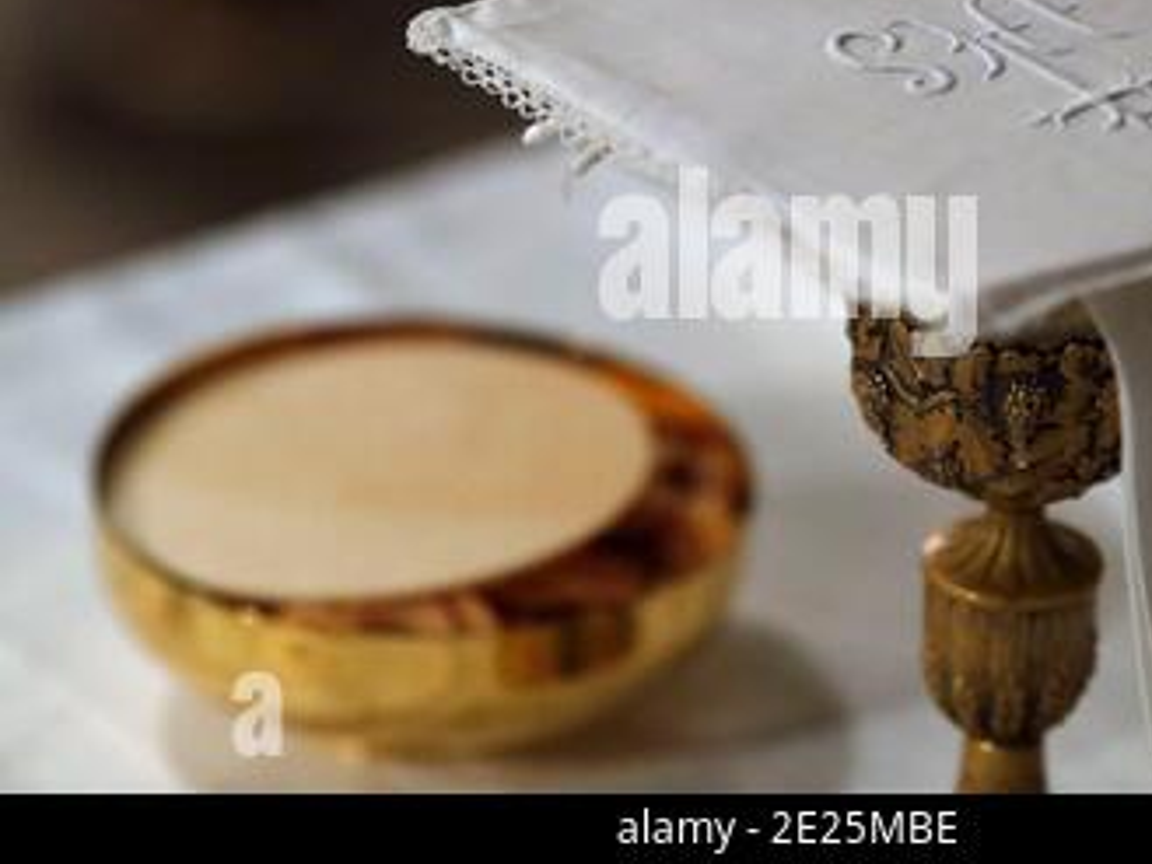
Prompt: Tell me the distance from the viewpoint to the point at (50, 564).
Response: 1.047 m

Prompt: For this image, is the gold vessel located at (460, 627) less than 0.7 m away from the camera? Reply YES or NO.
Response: NO

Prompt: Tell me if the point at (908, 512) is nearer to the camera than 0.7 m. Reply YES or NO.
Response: NO

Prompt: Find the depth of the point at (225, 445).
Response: 1.001 m

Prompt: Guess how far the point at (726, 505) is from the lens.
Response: 0.976 m

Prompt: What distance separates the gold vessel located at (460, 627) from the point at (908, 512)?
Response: 0.173 m

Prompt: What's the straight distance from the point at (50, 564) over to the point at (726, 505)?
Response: 0.175 m

